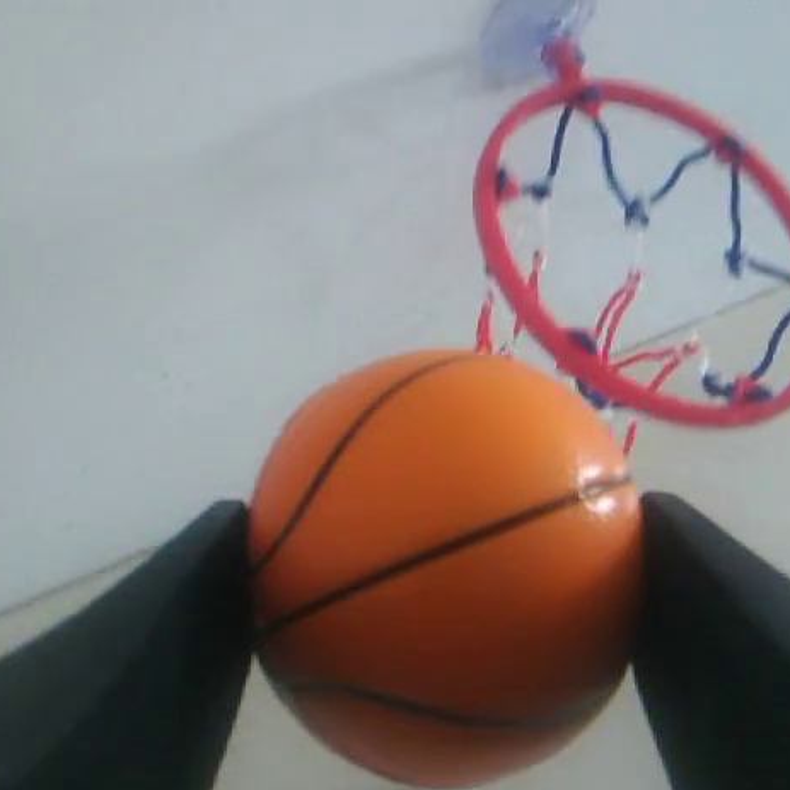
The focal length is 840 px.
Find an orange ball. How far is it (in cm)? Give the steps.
Pixel: (447, 533)
Edge pixels: (255, 569), (640, 569)
Size in the image = 640 - 255 = 385 px
True size ~ 4.9 cm
Depth = focal length * true size / size in the image = 840 * 4.9 / 385 = 10.7 cm
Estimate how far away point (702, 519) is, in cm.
10.9
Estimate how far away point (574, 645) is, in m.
0.102
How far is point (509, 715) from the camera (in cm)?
10.1
